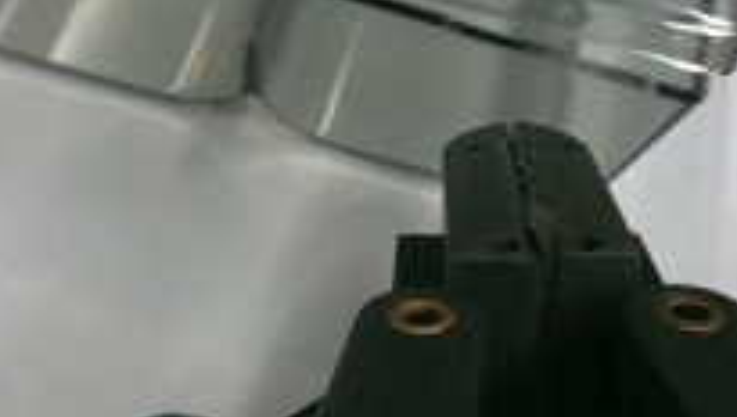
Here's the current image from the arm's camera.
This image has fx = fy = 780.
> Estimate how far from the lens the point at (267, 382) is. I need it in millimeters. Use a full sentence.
The depth of the point at (267, 382) is 125 mm.
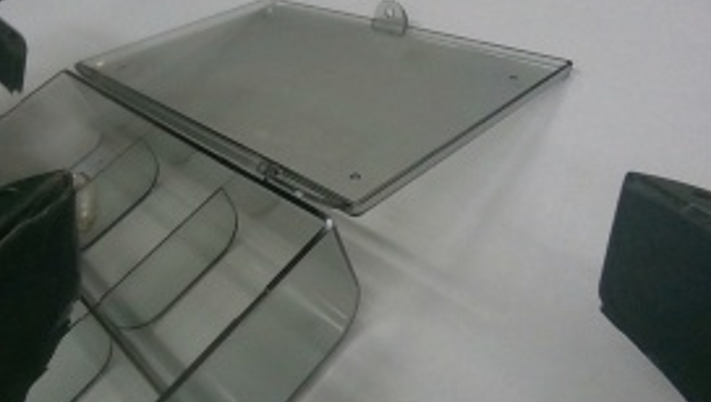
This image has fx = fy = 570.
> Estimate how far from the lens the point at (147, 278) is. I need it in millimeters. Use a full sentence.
The depth of the point at (147, 278) is 210 mm.
